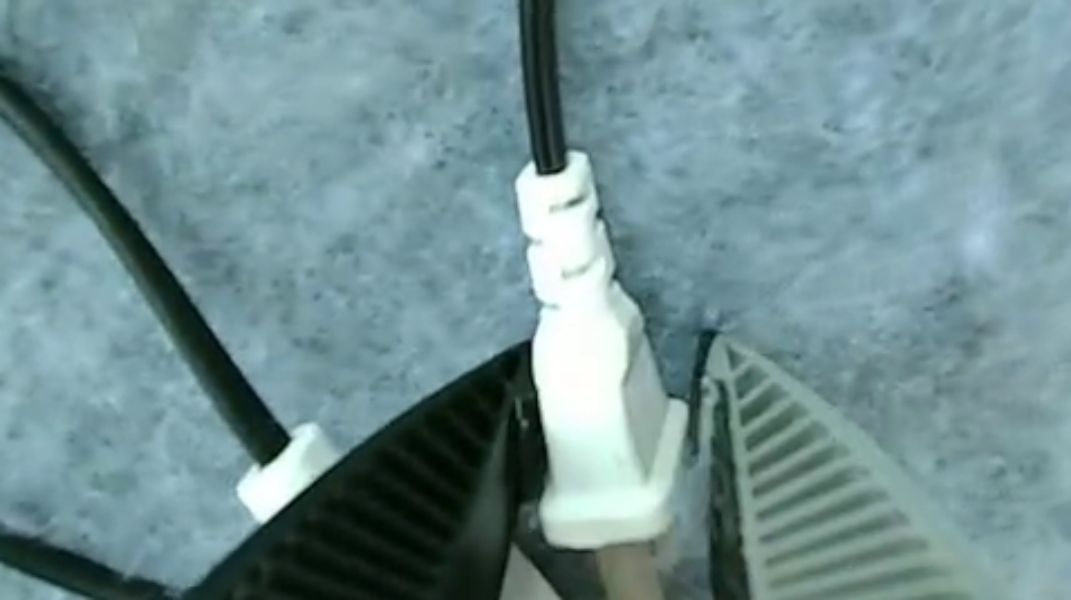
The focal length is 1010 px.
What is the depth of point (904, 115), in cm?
10.6
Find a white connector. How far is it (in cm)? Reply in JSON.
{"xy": [612, 424], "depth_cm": 11.0}
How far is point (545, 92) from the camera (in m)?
0.100
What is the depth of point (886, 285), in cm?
11.5
